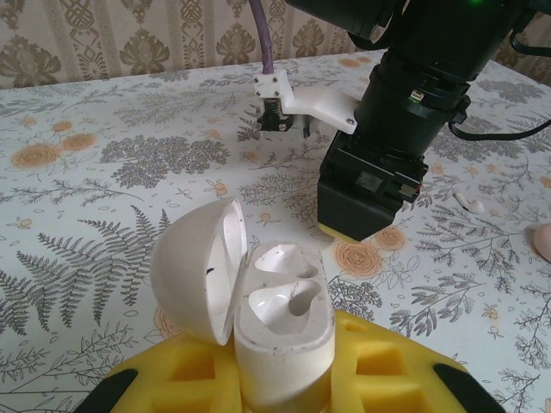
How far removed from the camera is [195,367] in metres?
0.070

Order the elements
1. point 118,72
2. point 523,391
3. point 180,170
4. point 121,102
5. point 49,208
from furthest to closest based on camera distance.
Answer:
point 118,72 → point 121,102 → point 180,170 → point 49,208 → point 523,391

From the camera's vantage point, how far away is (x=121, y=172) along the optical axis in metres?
0.330

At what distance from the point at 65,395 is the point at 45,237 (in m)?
0.129

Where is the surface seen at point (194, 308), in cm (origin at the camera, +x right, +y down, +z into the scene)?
(-1.5, 1.8, 6.1)

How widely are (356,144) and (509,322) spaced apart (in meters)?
0.187

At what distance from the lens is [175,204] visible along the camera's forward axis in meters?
0.307

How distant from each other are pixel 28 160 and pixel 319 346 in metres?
0.375

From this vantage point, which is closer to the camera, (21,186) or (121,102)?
(21,186)

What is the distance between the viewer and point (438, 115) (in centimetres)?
20.3

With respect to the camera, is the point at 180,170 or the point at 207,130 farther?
the point at 207,130

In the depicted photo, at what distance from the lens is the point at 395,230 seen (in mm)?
315

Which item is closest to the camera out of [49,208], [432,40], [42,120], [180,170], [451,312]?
[432,40]

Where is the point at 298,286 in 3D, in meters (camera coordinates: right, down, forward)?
(0.004, 0.018, 0.074)

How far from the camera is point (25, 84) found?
426 mm

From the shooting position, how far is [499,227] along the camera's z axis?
334 mm

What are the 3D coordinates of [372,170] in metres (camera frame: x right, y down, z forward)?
(0.058, -0.023, 0.209)

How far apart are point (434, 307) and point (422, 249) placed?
2.29 inches

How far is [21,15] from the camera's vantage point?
38.2 cm

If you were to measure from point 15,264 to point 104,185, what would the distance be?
0.098 m

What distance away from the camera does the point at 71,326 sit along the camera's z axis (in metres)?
0.219

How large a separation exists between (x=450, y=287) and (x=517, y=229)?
125mm
